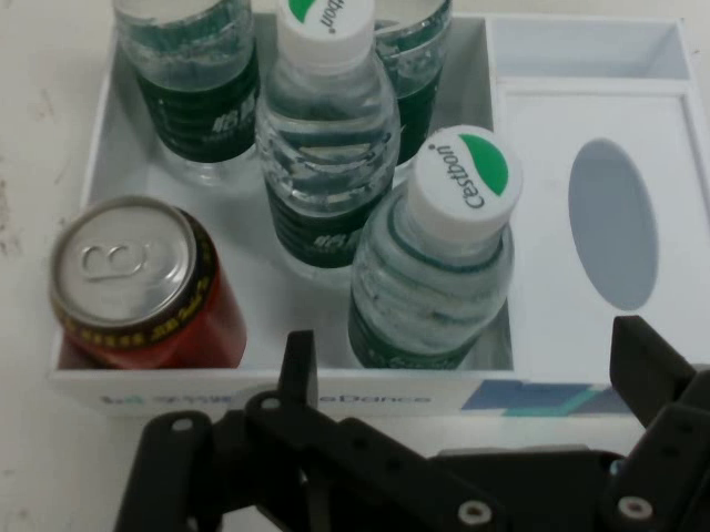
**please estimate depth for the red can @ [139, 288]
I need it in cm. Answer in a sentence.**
Measured from the camera, the red can @ [139, 288] is 24.7 cm away.

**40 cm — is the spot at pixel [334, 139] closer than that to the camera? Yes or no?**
yes

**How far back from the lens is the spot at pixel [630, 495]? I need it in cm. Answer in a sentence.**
From the viewpoint of this photo, the spot at pixel [630, 495] is 9.6 cm away.

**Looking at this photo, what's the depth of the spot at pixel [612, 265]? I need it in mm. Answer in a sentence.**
From where the picture was taken, the spot at pixel [612, 265] is about 302 mm away.

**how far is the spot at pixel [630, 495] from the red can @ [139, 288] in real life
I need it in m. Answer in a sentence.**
The direct distance between the red can @ [139, 288] and the spot at pixel [630, 495] works out to 0.193 m.

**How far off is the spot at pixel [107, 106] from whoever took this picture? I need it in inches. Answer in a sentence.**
The estimated depth of the spot at pixel [107, 106] from the camera is 12.7 in.

